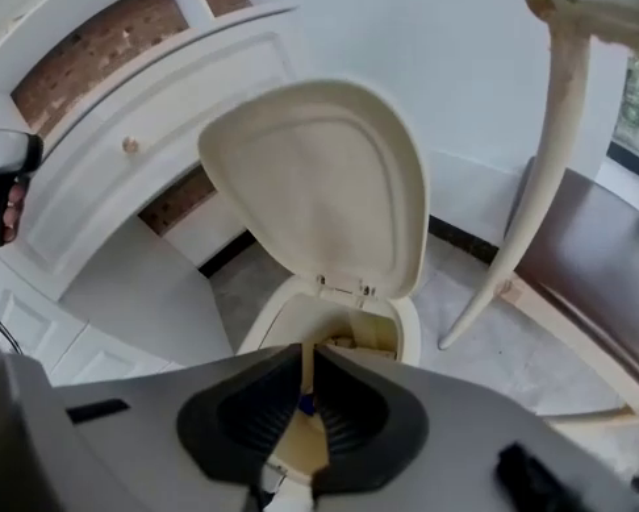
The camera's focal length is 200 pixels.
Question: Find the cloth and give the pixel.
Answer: I can't see the cloth here.

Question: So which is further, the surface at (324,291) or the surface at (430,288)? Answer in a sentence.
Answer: That's the surface at (430,288).

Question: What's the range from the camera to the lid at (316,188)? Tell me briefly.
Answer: Somewhere near 14.1 centimeters.

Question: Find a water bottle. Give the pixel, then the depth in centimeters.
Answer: I'd need a view that shows the water bottle, and this one doesn't.

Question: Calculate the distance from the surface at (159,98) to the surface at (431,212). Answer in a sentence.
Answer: It comes to 79.3 centimeters.

